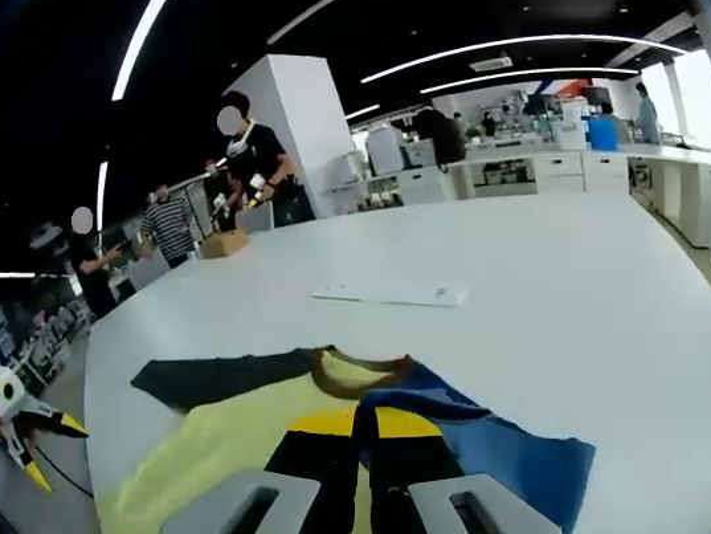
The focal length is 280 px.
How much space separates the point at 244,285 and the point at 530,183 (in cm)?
451.4

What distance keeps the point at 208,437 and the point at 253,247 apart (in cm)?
105.1

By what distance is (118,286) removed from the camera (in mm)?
3909

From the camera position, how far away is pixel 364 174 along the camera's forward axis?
2738 mm

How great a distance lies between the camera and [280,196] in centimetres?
168.8

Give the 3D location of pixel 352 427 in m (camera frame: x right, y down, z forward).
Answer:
(-0.001, 0.054, 0.084)

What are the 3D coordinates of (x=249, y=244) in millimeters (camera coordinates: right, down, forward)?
(-530, -113, 1336)

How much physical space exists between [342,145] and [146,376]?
3.458m

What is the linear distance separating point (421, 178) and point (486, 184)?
258.0 centimetres

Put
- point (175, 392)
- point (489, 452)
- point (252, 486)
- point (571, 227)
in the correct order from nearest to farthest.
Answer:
point (252, 486)
point (489, 452)
point (175, 392)
point (571, 227)

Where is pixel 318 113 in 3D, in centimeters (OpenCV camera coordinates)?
(-46.1, -190.2, 308.7)

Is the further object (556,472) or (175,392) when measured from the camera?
(175,392)

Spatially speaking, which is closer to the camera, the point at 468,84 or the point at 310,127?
the point at 310,127

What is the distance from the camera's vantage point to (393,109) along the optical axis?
18.046 feet

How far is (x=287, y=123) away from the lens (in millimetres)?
2753

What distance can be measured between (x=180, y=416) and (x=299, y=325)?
0.847ft

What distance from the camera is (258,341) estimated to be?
46.2 cm

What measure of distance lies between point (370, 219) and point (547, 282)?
0.733 meters

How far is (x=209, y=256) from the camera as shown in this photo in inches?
53.63

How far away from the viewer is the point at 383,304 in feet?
1.502

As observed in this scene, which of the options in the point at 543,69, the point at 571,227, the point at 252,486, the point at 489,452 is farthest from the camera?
the point at 543,69

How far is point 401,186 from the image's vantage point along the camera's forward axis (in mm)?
2401

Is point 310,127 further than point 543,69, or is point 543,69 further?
point 543,69
